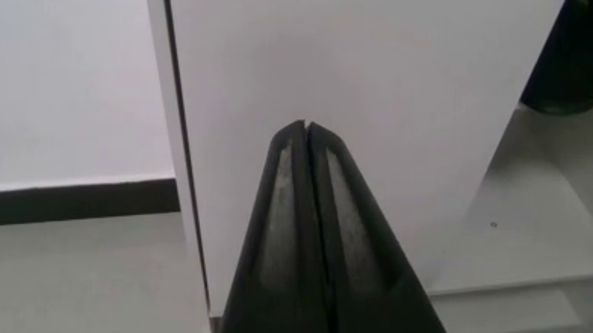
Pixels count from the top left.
The real-world distance between the closed door at x=359, y=2 and the surface at x=472, y=105 is approximately 12 centimetres.
As far as I can tell, the surface at x=61, y=6 is 51 centimetres from the camera.
Looking through the camera, the surface at x=50, y=115 is about 60 centimetres away.
The vector from the surface at x=195, y=136 to the surface at x=61, y=6 has a length of 31 centimetres.
The real-world distance between the surface at x=506, y=94 and the surface at x=14, y=245 is approximately 66 centimetres.
In terms of distance to the camera, between the closed door at x=359, y=2 and the surface at x=74, y=149 the larger belongs to the surface at x=74, y=149.
The surface at x=195, y=136 appears at a camera distance of 31 centimetres.
